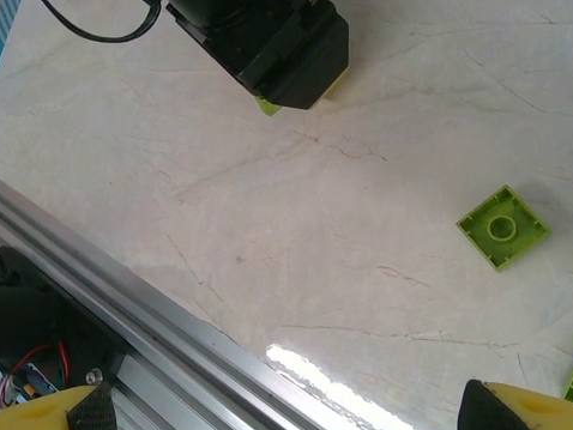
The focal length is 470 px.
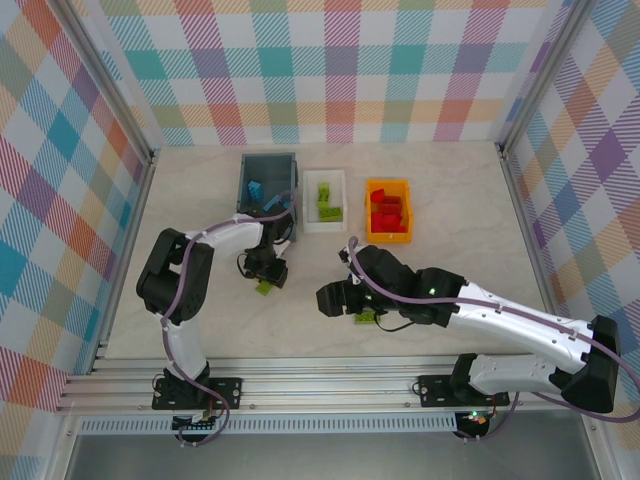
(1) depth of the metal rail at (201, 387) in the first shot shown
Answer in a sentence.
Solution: The distance between the lens and the metal rail at (201, 387) in the first shot shown is 0.334 m.
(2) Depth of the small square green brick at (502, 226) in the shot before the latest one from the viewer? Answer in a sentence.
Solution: The z-distance from the camera to the small square green brick at (502, 226) in the shot before the latest one is 0.239 m.
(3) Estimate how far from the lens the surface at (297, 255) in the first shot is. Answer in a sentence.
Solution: The surface at (297, 255) in the first shot lies at roughly 0.312 m from the camera.
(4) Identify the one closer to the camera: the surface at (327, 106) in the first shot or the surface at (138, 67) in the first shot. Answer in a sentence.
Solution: Of the surface at (327, 106) in the first shot and the surface at (138, 67) in the first shot, the lower depth value goes to the surface at (327, 106) in the first shot.
